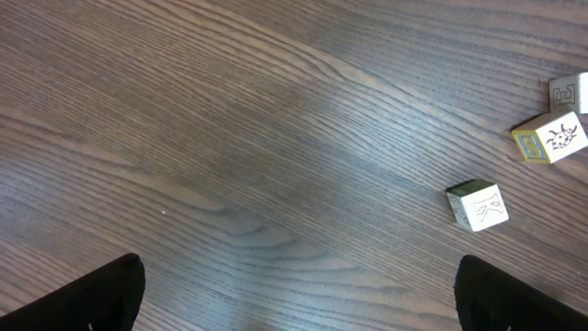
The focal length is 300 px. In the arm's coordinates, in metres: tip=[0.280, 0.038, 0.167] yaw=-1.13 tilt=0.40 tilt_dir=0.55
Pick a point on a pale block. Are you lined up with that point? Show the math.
Pale block: pixel (568, 88)
Going straight down, the gripper lands at: (303, 192)
Gap right in the picture ~ 0.207 m
Gap up in the picture ~ 0.087 m
Picture right, in the arm's axes = (cos(yaw), sin(yaw)) = (cos(-1.13), sin(-1.13)) = (0.427, -0.904)
Picture up, in the arm's axes = (-sin(yaw), cos(yaw)) = (0.904, 0.427)
Move = gap right * picture right + gap up * picture up = 0.207 * (0.427, -0.904) + 0.087 * (0.904, 0.427) = (0.167, -0.150) m
New position = tip + move = (0.280, 0.038) + (0.167, -0.150) = (0.447, -0.112) m
Distance to move = sqrt(0.167**2 + (-0.150)**2) = 0.224 m
Lined up (within 0.02 m)? 0.224 >= 0.02, so no
